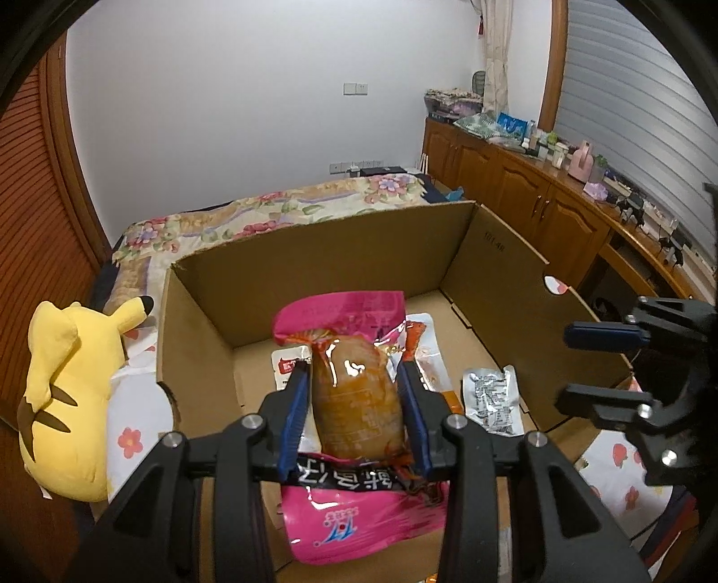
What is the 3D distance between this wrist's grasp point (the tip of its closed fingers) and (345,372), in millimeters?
34

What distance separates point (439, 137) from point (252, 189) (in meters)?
1.425

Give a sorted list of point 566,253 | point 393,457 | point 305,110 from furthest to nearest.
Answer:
point 305,110
point 566,253
point 393,457

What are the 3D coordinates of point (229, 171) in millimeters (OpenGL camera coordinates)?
(-870, 868, -1602)

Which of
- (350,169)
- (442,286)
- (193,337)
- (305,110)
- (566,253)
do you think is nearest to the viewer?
(193,337)

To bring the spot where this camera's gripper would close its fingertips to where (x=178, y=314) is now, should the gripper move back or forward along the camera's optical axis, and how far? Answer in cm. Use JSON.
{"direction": "forward", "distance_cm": 4.2}

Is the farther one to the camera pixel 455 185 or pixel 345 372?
pixel 455 185

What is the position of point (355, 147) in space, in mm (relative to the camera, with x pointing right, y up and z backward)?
(-11, 1113, -1825)

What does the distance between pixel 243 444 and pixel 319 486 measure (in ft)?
0.121

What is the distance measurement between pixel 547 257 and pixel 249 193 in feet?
6.432

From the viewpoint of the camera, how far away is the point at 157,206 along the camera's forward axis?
4.985ft

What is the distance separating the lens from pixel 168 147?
1.280 meters

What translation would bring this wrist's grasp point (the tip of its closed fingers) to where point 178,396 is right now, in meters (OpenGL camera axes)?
(-0.106, -0.024, -0.001)

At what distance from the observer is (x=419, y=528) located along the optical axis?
0.263 ft

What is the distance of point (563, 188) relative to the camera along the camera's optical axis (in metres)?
0.982

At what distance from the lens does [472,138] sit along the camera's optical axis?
145.0cm

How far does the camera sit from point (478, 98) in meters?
1.467

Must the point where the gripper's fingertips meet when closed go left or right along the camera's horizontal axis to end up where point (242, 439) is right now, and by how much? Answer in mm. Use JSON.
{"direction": "left", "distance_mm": 33}

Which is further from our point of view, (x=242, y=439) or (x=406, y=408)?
(x=406, y=408)

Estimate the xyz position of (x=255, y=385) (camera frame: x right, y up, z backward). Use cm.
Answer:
(-10.0, -8.7, -25.0)

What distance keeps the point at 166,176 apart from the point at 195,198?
293 mm

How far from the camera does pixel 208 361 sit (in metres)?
0.200

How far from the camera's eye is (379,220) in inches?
9.59

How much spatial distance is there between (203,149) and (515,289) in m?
1.907

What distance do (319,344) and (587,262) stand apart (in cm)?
141.9

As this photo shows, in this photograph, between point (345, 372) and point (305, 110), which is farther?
point (305, 110)

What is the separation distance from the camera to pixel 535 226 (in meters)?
1.229
